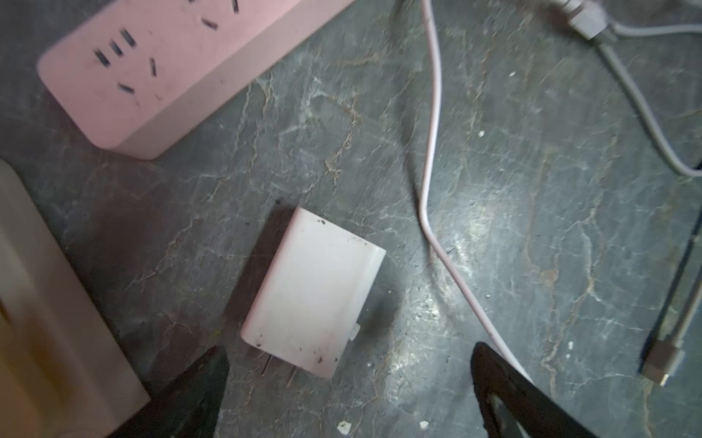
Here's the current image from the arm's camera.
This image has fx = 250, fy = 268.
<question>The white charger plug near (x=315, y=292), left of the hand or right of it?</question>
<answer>left</answer>
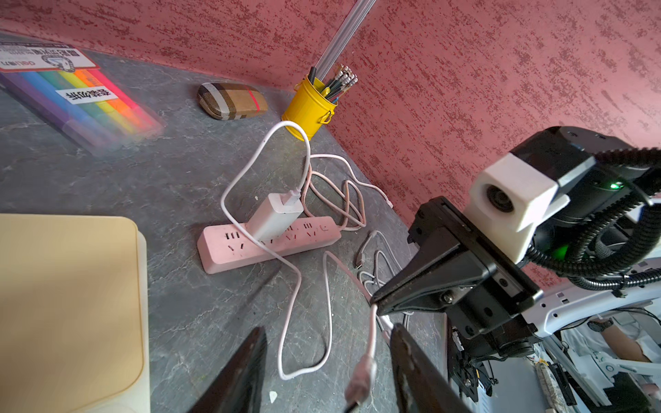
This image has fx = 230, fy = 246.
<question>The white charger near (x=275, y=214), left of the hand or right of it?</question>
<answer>left</answer>
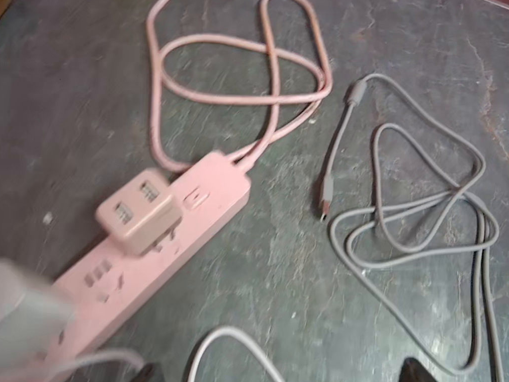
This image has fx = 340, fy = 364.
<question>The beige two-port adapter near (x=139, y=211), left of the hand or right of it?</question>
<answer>left</answer>
